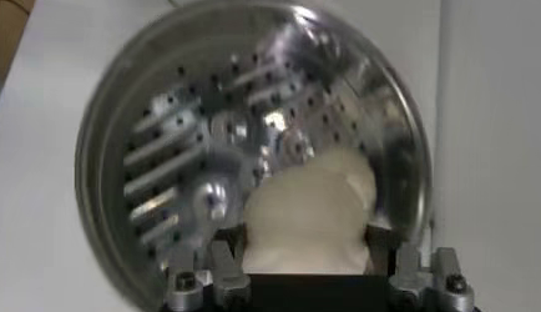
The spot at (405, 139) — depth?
about 367mm
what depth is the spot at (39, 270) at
about 470mm
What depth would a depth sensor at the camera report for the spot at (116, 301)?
about 482mm
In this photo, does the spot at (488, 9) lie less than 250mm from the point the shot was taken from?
no
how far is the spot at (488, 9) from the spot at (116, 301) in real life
about 638mm
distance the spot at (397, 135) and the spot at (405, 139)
about 10mm
